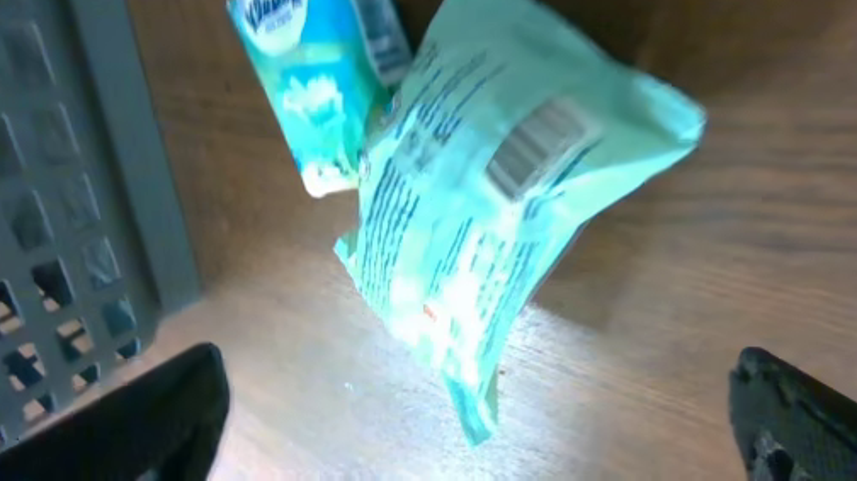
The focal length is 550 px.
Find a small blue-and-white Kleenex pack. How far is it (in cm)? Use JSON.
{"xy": [320, 46], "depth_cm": 16.4}
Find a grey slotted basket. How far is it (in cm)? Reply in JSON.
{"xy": [39, 124], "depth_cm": 26.0}
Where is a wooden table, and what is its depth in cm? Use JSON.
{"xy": [856, 211], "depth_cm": 12.2}
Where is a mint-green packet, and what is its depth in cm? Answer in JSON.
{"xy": [499, 192], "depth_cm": 12.6}
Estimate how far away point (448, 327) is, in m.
0.15
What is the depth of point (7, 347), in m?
0.26
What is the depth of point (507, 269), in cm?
13.3
